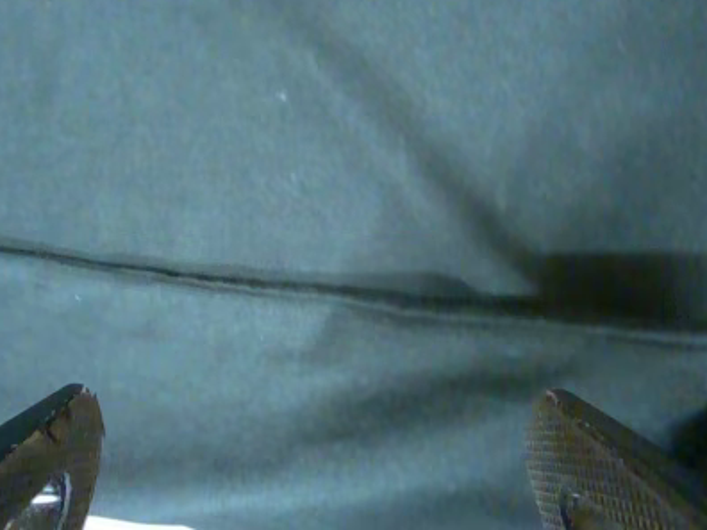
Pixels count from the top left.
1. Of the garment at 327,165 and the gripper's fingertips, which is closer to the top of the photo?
The garment at 327,165 is closer to the top edge than the gripper's fingertips.
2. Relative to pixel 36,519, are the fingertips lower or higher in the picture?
In the picture, the fingertips appear higher than pixel 36,519.
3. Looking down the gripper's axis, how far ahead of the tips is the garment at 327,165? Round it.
The garment at 327,165 is 12 cm ahead.
